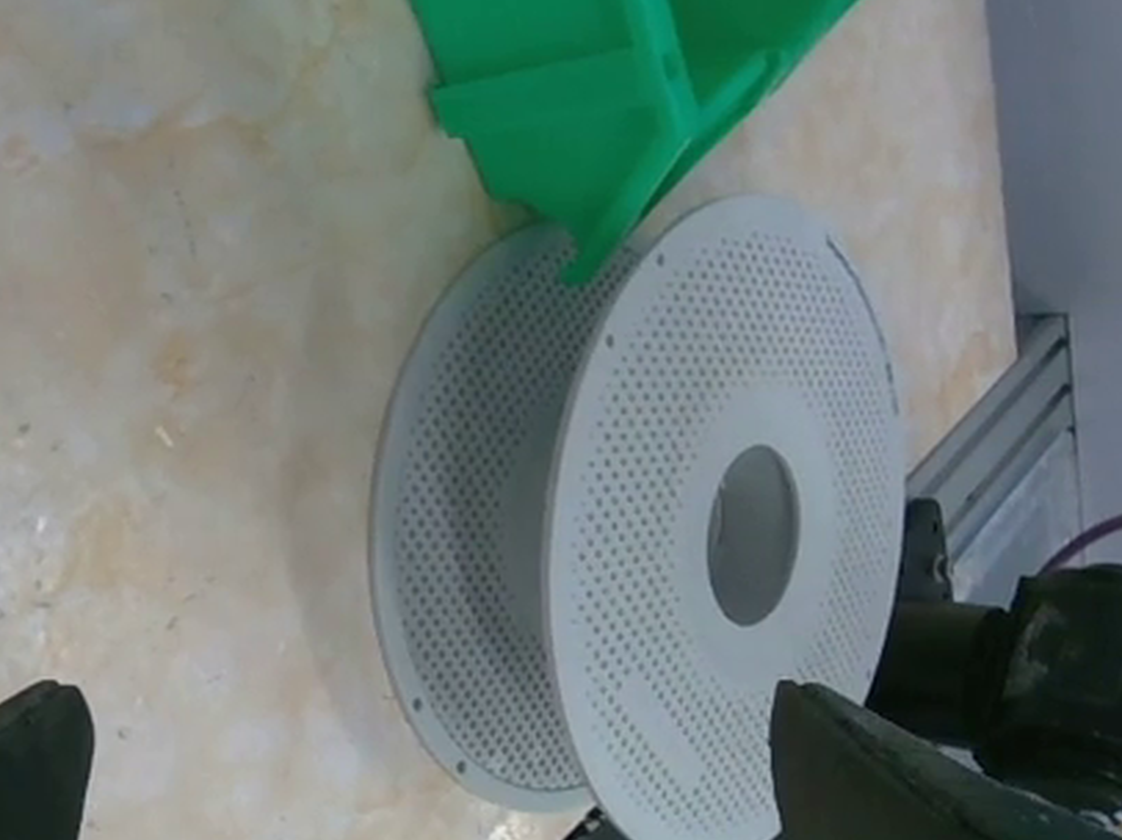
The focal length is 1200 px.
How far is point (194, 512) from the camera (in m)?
0.29
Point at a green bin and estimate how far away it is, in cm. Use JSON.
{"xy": [623, 1], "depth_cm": 29.1}
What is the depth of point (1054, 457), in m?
0.72
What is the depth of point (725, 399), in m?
0.34
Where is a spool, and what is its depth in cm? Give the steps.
Position in the image: (636, 465)
Opposite edges: (615, 822), (656, 243)
Size in pixels = sqrt((656 - 615)**2 + (822 - 243)**2) = 580 px
Actual size ~ 15.3 cm
Depth = focal length * actual size / size in pixels = 1200 * 15.3 / 580 = 31.7 cm
